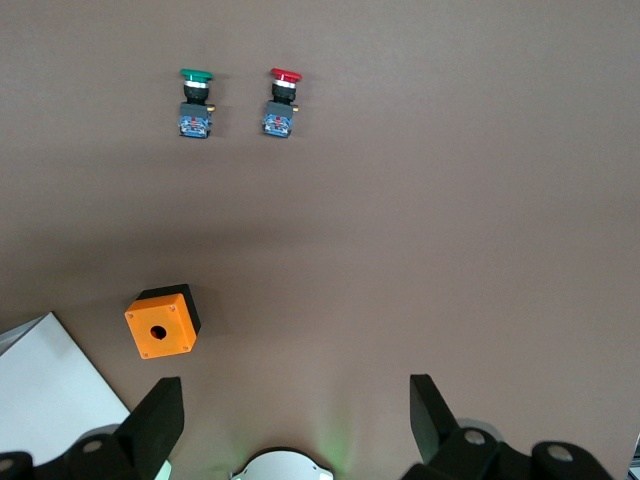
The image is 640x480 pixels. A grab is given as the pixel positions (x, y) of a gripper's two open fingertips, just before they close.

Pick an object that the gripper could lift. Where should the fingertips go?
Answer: [[260, 98], [305, 108]]

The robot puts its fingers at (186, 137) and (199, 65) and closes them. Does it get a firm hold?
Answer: Yes

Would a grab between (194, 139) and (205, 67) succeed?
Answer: Yes

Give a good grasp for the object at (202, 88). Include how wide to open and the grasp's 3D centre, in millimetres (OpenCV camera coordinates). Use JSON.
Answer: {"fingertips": [[177, 101], [223, 107]], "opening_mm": 59, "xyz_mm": [-154, -173, 487]}

